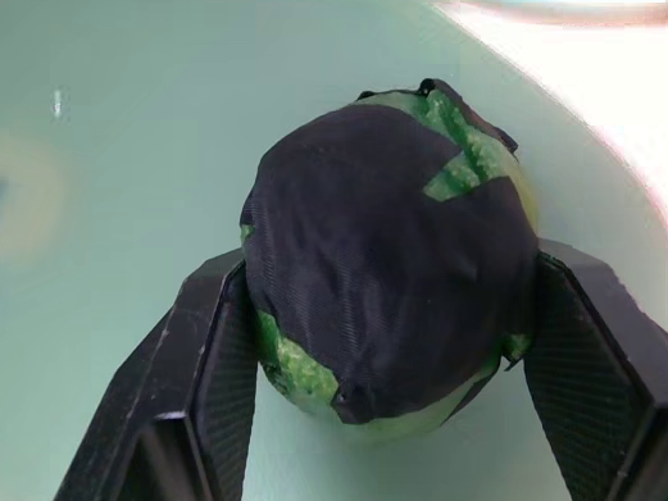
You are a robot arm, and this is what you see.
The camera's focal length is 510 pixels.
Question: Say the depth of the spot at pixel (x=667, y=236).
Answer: Depth: 14.6 cm.

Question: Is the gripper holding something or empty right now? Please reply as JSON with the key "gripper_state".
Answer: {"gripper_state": "holding something"}

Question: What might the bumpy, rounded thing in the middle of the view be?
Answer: A green fruit or vegetable, partly covered in black

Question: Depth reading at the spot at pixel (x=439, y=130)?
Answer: Its depth is about 8.4 cm.

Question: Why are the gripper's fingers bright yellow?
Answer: They aren't yellow; they're black.

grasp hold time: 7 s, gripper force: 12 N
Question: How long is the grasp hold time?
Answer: 7 s

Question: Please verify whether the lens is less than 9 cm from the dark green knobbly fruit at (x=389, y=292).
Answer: yes

